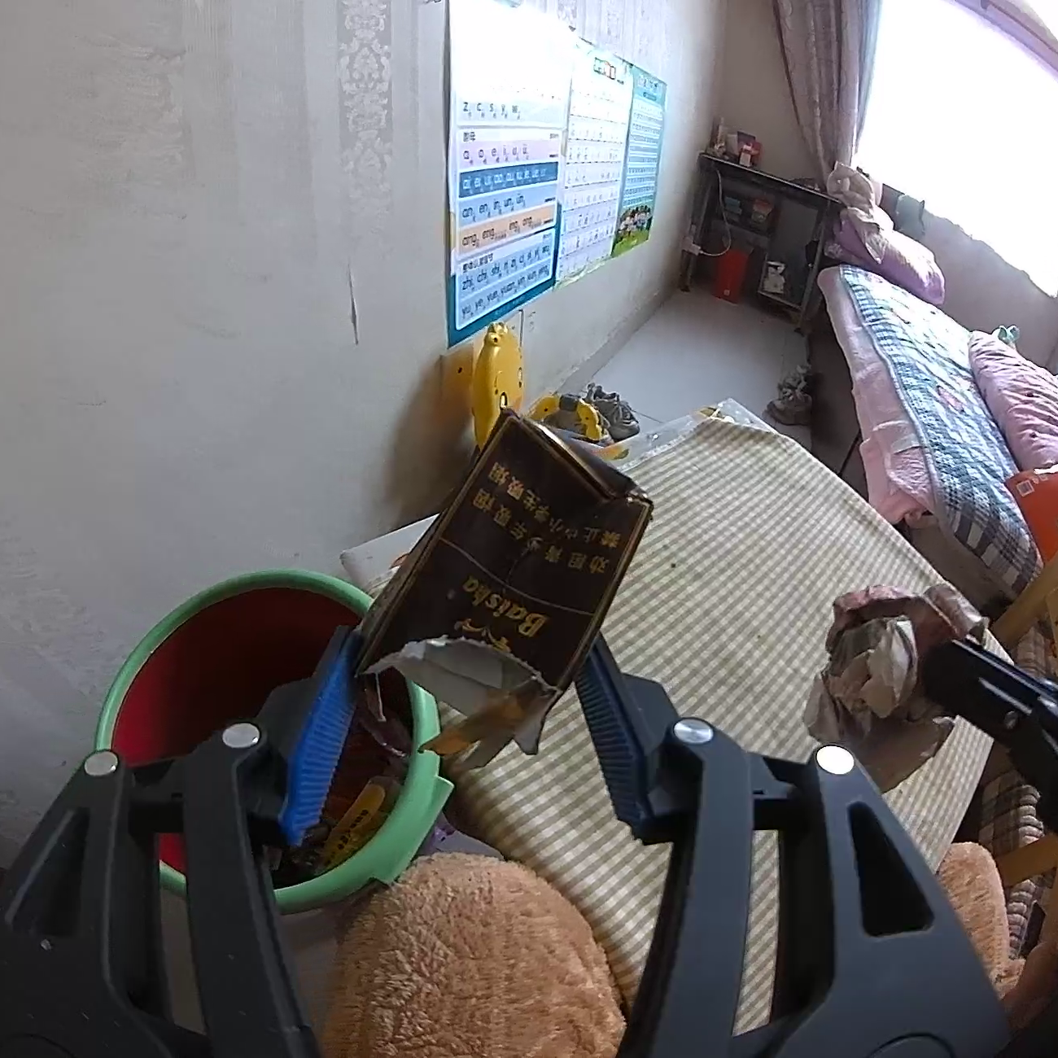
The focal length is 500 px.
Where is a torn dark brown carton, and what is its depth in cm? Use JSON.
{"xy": [489, 615], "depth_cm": 11.2}
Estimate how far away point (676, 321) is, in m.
1.864
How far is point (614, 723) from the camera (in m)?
0.084
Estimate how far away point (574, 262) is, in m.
1.052
